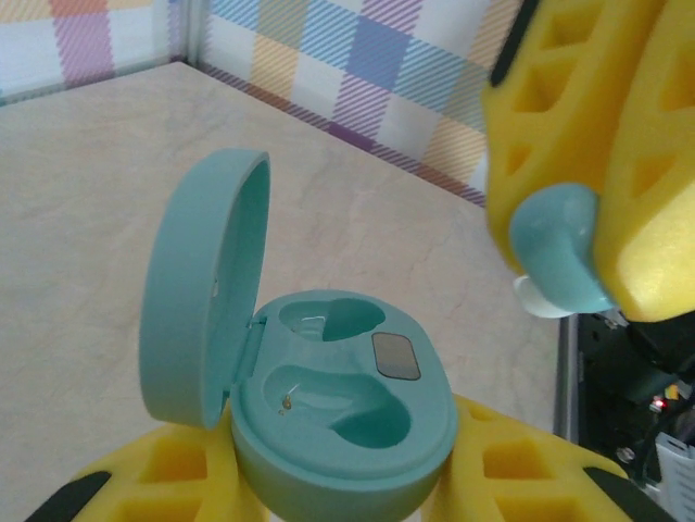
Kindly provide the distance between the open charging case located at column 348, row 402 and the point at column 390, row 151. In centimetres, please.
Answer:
Looks like 71 centimetres.
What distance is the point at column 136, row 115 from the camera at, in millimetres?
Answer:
Estimated at 575 millimetres.
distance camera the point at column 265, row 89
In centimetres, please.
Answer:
Maybe 78 centimetres.
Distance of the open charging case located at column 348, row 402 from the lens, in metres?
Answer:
Approximately 0.08 metres.
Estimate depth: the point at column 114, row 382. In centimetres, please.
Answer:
Its depth is about 31 centimetres.
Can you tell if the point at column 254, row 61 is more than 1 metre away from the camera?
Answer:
nope
